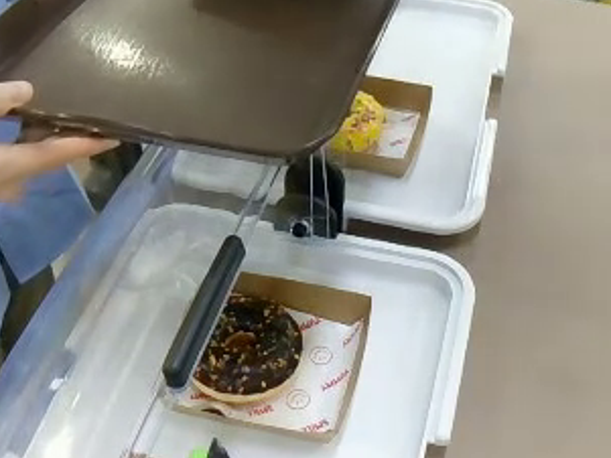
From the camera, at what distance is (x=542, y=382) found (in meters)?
0.606

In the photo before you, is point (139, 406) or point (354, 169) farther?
point (354, 169)

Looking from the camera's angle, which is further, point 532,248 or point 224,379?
point 532,248

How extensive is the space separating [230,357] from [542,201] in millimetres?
407

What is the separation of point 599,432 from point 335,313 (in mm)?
249

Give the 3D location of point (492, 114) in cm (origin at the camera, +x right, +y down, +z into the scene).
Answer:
(23.6, -14.6, 90.7)

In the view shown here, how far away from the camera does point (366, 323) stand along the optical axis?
631 mm

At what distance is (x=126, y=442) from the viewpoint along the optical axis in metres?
0.513

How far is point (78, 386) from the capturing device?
54.5 cm

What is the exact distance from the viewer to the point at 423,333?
2.065 ft

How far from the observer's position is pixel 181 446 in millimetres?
518

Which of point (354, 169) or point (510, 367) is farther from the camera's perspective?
point (354, 169)

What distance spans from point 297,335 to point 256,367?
0.049 meters

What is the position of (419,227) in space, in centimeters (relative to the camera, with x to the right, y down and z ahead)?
(11.1, -0.1, 71.8)

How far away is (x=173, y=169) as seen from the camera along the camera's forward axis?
2.416ft

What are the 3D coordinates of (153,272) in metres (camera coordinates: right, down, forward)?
(-0.135, 0.038, 0.641)

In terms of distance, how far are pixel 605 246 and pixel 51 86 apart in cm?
57.7

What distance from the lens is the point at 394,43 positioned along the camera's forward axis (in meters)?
1.007

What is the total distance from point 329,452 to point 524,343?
216mm

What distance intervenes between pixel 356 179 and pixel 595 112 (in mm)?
397

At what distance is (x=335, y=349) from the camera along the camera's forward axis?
59.5cm
